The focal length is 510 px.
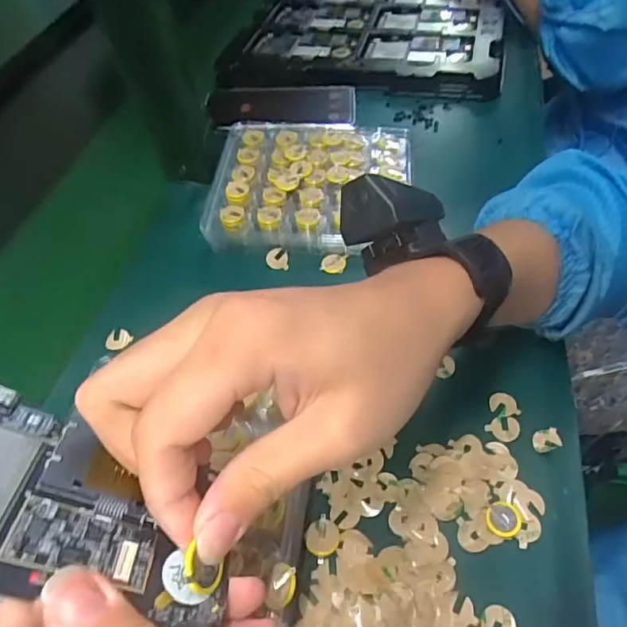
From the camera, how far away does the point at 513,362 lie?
34.0 centimetres

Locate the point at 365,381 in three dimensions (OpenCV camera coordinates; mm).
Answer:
(20, 25, 187)

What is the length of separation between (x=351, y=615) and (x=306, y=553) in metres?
0.040

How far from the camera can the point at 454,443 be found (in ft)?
1.031

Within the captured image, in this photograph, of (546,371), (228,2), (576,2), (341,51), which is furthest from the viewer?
(228,2)

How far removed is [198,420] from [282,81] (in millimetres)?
508

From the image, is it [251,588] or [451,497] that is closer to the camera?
[251,588]

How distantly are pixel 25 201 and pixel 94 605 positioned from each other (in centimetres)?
82.3

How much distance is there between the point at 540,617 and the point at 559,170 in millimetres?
281

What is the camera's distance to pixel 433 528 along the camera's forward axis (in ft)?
0.926

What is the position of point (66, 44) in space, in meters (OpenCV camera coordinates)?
(-0.268, -0.294, 0.604)

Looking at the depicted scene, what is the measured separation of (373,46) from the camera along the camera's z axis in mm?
631

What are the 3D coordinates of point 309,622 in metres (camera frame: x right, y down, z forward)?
(-0.002, 0.163, 0.263)

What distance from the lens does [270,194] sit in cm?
44.4

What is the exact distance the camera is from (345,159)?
1.498 feet

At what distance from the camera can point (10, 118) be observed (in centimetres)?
72.7

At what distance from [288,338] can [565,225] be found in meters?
0.212

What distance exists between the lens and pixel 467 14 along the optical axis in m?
0.670

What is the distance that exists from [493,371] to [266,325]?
219 millimetres

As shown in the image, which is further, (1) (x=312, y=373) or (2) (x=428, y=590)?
(2) (x=428, y=590)

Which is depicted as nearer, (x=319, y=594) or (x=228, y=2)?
(x=319, y=594)

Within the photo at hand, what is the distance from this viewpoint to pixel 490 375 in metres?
0.337

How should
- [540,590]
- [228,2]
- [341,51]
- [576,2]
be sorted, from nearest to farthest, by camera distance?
1. [540,590]
2. [576,2]
3. [341,51]
4. [228,2]
